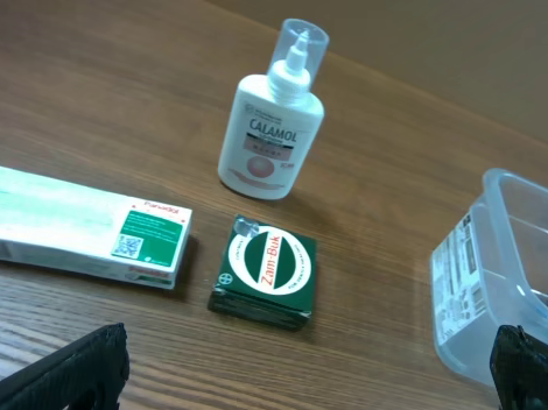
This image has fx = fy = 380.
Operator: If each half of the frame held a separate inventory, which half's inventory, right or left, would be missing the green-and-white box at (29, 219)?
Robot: right
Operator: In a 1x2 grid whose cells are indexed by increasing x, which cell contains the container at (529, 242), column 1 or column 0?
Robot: column 1
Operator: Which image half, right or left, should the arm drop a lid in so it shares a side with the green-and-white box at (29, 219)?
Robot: left
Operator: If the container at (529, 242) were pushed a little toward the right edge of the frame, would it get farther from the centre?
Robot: yes
